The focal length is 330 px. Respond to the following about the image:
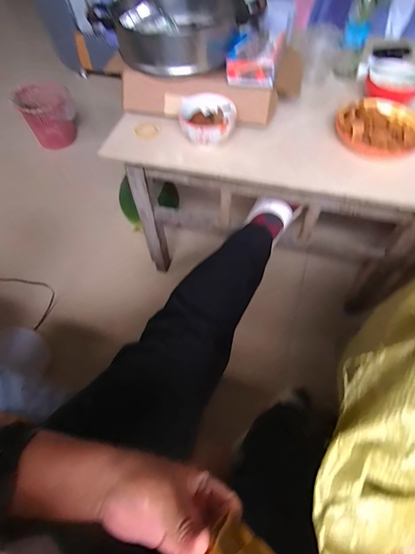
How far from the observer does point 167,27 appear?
74.7 cm

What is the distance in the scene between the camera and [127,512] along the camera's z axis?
29.5 cm

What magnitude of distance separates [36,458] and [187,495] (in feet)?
0.471

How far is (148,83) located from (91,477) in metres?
0.817

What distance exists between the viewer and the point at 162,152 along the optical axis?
874 millimetres

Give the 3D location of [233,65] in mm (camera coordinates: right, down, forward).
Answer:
(59, -479, 731)

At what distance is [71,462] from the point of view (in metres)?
0.315

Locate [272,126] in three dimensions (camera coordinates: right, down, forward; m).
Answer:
(0.159, -0.372, 0.799)

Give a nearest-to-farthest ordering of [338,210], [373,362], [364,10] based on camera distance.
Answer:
1. [373,362]
2. [338,210]
3. [364,10]

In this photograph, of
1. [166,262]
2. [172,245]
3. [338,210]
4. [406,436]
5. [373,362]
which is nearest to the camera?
[406,436]

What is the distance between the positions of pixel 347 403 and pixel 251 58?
0.738 m

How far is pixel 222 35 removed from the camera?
2.465 feet

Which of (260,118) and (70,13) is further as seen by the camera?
(70,13)

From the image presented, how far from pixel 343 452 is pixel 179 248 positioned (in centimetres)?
111.2

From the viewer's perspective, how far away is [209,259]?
728 mm

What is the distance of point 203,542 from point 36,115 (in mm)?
1692

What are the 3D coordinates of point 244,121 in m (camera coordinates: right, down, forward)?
(0.090, -0.378, 0.787)

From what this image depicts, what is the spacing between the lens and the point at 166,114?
2.686ft

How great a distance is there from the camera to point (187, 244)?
1312 mm

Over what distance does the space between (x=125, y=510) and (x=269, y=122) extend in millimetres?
798

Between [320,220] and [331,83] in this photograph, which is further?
[320,220]

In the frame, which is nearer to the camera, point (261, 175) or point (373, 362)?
point (373, 362)

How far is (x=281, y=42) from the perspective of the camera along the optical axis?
75.1cm
